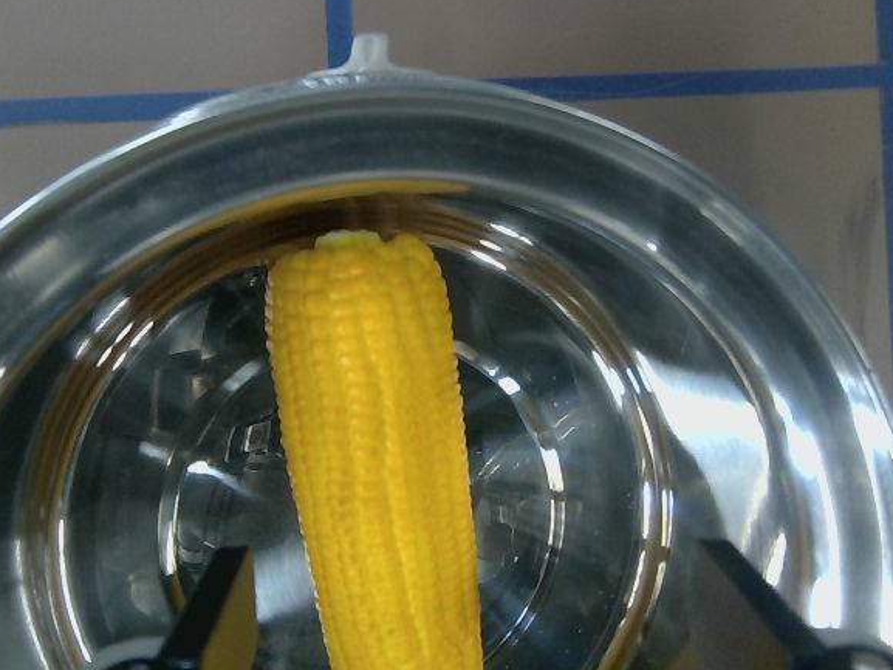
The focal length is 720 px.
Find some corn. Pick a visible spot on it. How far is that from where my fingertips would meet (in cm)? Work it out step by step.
Where the fingertips would meet: at (466, 559), depth ≈ 16.0 cm
Corn: at (364, 362), depth ≈ 18.0 cm
Forward = object depth - fingertip depth = 18.0 - 16.0 = 2.0 cm
Right of the fingertips ≈ -2.4 cm
Down from the fingertips ≈ -4.2 cm
Total distance = √(forward² + right² + down²) = √(2.0² + (-2.4)² + (-4.2)²) = 5.2 cm
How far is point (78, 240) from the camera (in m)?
0.143
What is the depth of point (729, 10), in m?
0.299
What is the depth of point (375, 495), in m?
0.184
